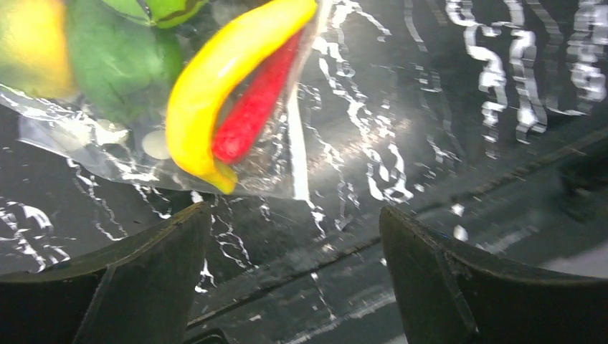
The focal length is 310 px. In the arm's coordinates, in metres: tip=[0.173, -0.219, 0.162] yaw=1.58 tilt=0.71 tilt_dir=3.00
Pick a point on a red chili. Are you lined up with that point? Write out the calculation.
Red chili: pixel (237, 132)
Going straight down, the gripper lands at: (274, 166)
Offset right in the picture ≈ -0.031 m
Offset up in the picture ≈ 0.033 m
Picture right, in the arm's axes = (cos(yaw), sin(yaw)) = (cos(1.58), sin(1.58)) = (-0.009, 1.000)
Picture up, in the arm's axes = (-sin(yaw), cos(yaw)) = (-1.000, -0.009)
Move = offset right × picture right + offset up × picture up = -0.031 × (-0.009, 1.000) + 0.033 × (-1.000, -0.009) = (-0.033, -0.031) m
New position = tip + move = (0.173, -0.219) + (-0.033, -0.031) = (0.140, -0.250) m
Length of the move = √((-0.033)² + (-0.031)²) = 0.045 m
Lined up (within 0.02 m)? 0.045 ≥ 0.02, so no
